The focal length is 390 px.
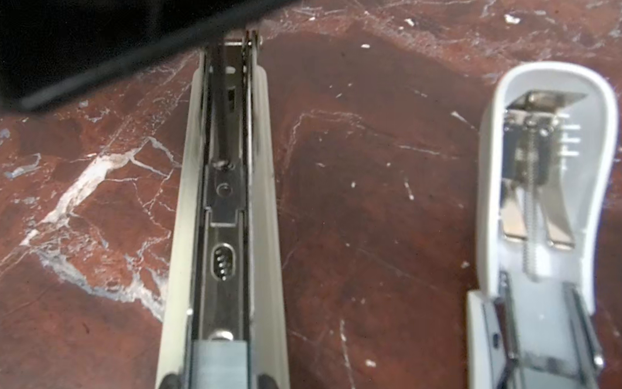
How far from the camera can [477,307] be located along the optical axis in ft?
0.41

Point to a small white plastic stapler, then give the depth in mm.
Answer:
(540, 239), 122 mm

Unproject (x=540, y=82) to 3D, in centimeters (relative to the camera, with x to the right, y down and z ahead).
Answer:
(5.9, -2.9, 12.3)

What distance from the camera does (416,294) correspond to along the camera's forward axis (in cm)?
13.2

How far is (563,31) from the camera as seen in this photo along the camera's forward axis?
7.74 inches

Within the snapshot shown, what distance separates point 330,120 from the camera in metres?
0.16

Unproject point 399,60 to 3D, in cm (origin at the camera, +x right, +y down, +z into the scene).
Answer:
(3.6, -5.5, 18.3)

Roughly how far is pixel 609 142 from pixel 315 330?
88 mm

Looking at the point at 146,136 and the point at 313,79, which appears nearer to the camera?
the point at 146,136

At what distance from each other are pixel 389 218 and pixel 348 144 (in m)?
0.03

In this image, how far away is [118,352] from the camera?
114mm

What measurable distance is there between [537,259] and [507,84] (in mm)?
44

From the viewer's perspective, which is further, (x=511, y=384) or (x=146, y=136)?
(x=146, y=136)

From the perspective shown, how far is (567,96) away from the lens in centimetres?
12.2

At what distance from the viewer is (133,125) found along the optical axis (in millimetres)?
158

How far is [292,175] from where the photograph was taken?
15.0 cm

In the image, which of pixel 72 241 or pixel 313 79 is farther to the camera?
pixel 313 79

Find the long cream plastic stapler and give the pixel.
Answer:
(222, 208)

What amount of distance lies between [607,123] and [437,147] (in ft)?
0.16
